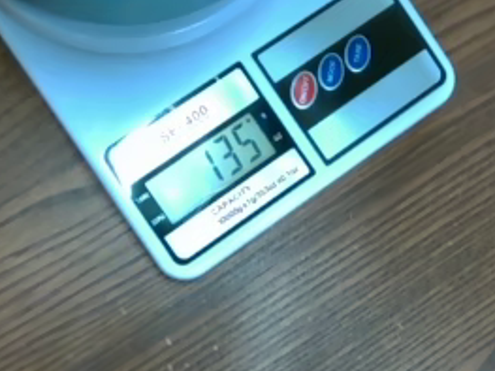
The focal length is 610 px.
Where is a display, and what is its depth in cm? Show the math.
Position in the image: (234, 151)
Edges: (160, 204), (263, 132)
Apparent span = √((263 - 160)² + (204 - 132)²) = 126 px
Real span ≈ 5.1 cm
Distance = focal length × real span / apparent span = 610 × 5.1 / 126 = 24.7 cm
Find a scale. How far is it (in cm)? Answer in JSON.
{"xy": [226, 104], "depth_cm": 24.9}
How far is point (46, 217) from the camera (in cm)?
25.7
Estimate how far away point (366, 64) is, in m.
0.26
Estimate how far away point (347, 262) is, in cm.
26.3
